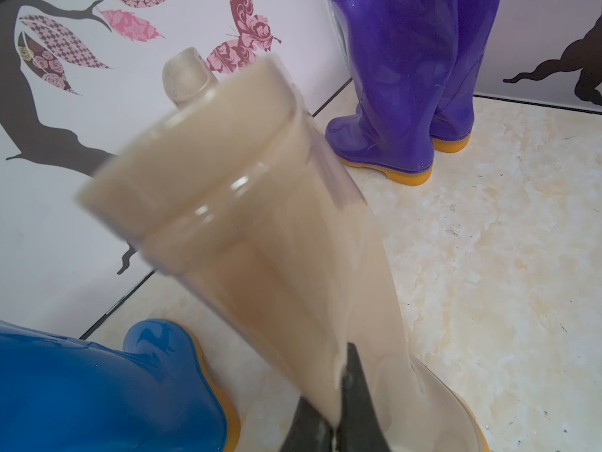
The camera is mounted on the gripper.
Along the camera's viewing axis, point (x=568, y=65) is 399 mm out.
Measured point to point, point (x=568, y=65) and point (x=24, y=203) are 919 mm apart.
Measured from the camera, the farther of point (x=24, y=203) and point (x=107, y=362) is point (x=24, y=203).
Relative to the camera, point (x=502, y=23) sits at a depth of 429 mm.
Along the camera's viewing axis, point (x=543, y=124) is 387 mm out.
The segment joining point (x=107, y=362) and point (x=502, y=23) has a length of 726 mm.
